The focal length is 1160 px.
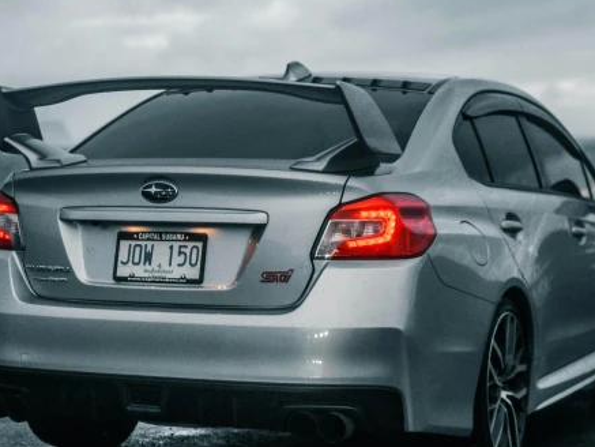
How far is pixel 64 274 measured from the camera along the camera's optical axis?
4.28 m

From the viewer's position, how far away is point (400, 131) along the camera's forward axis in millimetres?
4703

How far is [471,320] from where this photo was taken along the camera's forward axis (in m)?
4.43

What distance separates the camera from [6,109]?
4.76m

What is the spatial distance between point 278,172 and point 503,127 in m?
1.77

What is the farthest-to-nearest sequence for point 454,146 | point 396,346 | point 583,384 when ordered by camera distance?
point 583,384
point 454,146
point 396,346

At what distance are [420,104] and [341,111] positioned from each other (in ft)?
1.25

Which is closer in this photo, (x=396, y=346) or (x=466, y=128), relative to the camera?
(x=396, y=346)

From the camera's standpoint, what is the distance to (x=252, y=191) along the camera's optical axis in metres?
4.07

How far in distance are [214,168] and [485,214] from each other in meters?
1.21

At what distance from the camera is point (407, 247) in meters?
4.06

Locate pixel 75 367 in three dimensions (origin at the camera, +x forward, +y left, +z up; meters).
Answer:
(4.18, 0.79, -0.51)

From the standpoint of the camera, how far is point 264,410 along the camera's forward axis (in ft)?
13.1

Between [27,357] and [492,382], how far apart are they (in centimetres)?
188

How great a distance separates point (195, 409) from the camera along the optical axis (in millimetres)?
4054

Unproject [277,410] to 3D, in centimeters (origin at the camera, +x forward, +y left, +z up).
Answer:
(398, 7, -64)

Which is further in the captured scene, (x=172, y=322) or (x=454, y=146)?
(x=454, y=146)

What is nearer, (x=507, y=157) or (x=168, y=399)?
(x=168, y=399)

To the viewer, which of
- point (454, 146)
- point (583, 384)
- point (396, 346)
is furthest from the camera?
point (583, 384)

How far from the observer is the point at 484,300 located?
4536 millimetres

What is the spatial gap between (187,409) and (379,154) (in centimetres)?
116

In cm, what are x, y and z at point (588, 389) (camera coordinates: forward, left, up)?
(779, -199, -113)

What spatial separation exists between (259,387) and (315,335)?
26 cm
